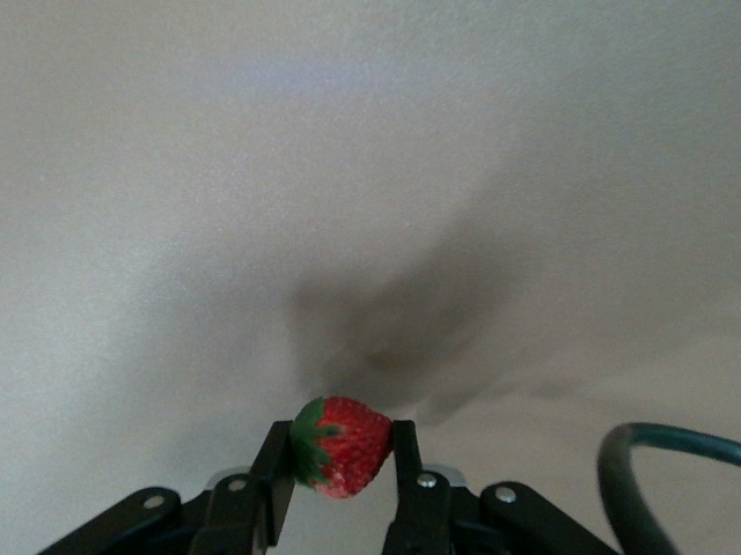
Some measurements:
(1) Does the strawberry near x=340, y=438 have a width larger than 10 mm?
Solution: Yes
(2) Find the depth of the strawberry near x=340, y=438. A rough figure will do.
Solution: About 14 cm
